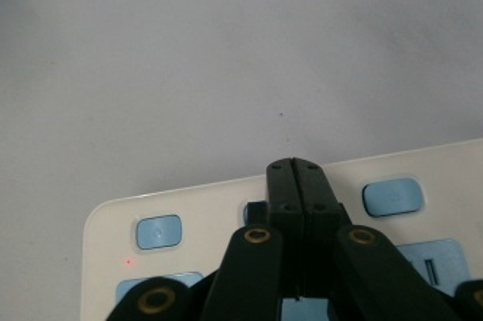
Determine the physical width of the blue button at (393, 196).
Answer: approximately 1.2 cm
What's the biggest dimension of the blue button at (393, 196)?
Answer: approximately 1.8 cm
